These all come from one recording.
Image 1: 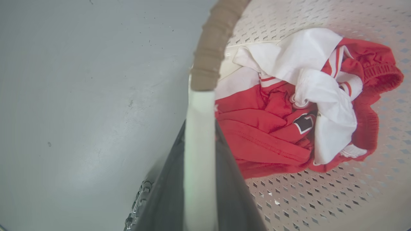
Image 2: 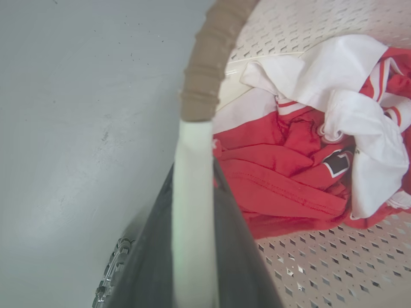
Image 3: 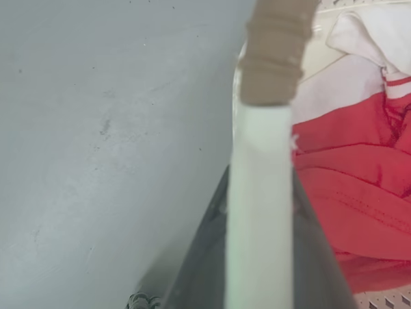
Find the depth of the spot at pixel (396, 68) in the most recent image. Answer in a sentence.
The picture puts the spot at pixel (396, 68) in the most recent image at a depth of 19.9 centimeters.
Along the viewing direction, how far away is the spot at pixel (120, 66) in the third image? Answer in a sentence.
Relative to the camera, the spot at pixel (120, 66) in the third image sits at a depth of 23.2 centimeters.
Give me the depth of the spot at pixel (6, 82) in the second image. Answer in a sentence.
From where the picture was taken, the spot at pixel (6, 82) in the second image is about 19.8 centimeters away.
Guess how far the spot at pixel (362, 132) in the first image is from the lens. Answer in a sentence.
Seen from the camera, the spot at pixel (362, 132) in the first image lies at a depth of 20.5 centimeters.
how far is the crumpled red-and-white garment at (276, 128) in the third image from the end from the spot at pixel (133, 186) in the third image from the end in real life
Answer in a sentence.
distance from the spot at pixel (133, 186) in the third image from the end to the crumpled red-and-white garment at (276, 128) in the third image from the end is roughly 23.3 centimeters
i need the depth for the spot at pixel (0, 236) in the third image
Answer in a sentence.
In camera coordinates, the spot at pixel (0, 236) in the third image has a depth of 25.4 centimeters.
